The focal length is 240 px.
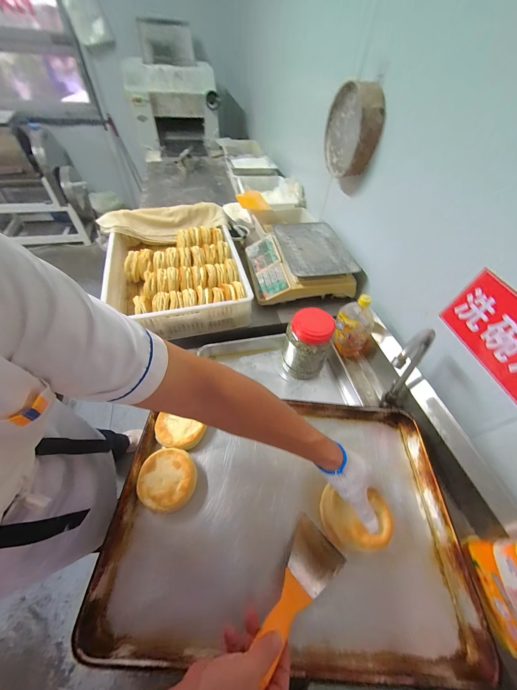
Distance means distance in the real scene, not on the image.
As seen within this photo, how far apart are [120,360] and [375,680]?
53.8cm

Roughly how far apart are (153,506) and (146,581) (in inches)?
4.25

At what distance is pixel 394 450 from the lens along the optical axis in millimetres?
561

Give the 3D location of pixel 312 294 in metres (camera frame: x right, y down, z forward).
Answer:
(0.189, -0.177, 0.839)

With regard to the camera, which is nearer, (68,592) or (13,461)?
(13,461)

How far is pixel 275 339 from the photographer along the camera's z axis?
774 mm

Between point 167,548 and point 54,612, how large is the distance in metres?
1.123

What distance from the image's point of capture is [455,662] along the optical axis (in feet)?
1.204

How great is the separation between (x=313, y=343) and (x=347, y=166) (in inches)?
26.54

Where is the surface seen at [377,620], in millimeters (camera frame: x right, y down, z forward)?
(194, 451, 395)

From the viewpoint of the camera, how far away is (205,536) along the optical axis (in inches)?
17.57

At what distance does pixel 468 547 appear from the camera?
1.510ft

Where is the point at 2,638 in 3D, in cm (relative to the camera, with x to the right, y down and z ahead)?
(-98.1, 112.4, 92.7)

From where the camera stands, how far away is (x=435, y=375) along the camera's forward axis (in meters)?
0.640

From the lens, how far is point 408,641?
0.381 m

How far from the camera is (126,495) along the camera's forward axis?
45.2cm

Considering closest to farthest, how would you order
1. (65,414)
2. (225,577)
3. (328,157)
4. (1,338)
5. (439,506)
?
(1,338) < (225,577) < (439,506) < (65,414) < (328,157)

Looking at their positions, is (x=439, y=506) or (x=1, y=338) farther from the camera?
(x=439, y=506)

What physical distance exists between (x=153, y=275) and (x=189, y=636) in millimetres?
809

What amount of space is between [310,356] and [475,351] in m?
0.362

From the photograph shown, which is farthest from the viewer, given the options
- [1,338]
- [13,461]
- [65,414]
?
[65,414]

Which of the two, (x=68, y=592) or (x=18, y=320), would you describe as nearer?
(x=18, y=320)

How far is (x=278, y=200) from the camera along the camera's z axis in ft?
4.960
